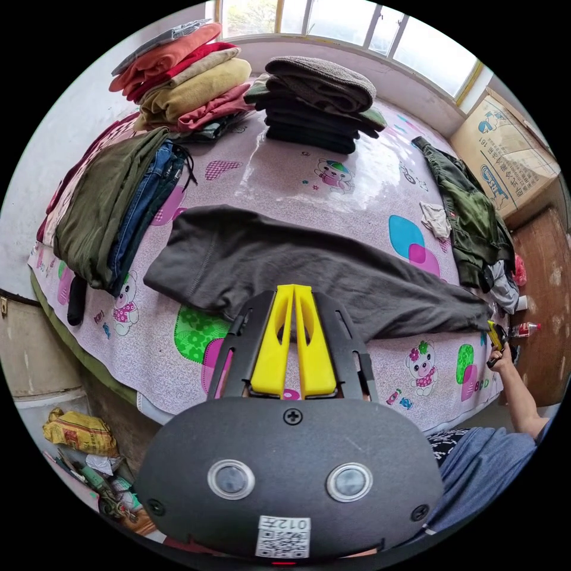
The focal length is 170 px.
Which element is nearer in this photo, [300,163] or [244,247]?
[244,247]

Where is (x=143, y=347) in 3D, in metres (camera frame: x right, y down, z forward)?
(-0.336, 0.132, 0.289)

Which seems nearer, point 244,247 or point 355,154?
point 244,247

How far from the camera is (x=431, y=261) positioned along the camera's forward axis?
0.416m

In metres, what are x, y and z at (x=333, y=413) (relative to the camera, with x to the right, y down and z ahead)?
(0.016, 0.042, 0.047)

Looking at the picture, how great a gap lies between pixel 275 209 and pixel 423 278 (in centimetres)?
44.0

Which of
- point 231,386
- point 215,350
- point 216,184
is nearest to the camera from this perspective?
point 231,386

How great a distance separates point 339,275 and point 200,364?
34.8cm

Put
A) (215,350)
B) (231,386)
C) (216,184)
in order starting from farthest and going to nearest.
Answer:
(216,184) > (215,350) > (231,386)

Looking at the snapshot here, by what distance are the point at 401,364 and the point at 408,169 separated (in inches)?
30.96

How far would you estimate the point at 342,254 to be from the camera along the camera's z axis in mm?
366

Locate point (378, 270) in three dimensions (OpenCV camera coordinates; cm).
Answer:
(21.7, -4.8, 36.6)

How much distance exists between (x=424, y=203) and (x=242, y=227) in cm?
66.9

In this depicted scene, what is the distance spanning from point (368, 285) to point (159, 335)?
475 millimetres

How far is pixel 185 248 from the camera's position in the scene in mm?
302

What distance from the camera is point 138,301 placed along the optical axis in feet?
1.014

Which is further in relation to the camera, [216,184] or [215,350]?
[216,184]

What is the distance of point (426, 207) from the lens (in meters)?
0.459

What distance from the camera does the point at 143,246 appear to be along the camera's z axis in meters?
0.339

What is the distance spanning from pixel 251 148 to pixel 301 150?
0.170m

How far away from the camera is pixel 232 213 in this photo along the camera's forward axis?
12.20 inches

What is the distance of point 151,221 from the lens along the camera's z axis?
358mm

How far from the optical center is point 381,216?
42.4cm
